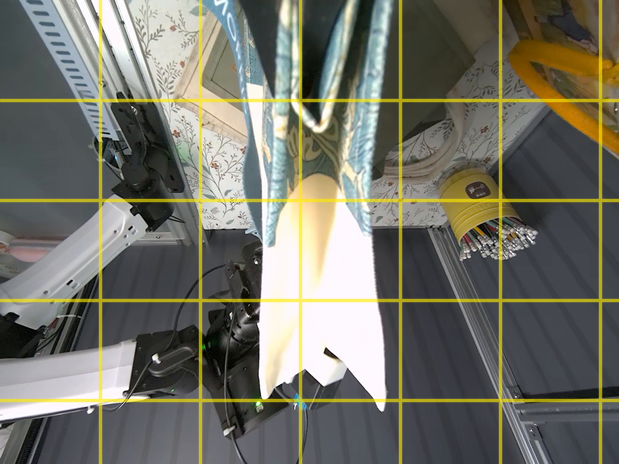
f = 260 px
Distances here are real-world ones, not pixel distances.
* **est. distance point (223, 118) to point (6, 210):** 60.3 cm
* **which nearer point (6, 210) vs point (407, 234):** Point (6, 210)
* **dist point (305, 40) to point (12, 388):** 40.7 cm
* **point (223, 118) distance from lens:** 42.4 cm
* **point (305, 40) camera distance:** 6.2 cm
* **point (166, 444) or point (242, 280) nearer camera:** Point (242, 280)
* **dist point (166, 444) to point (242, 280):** 48.4 cm
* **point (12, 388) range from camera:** 24.8 cm
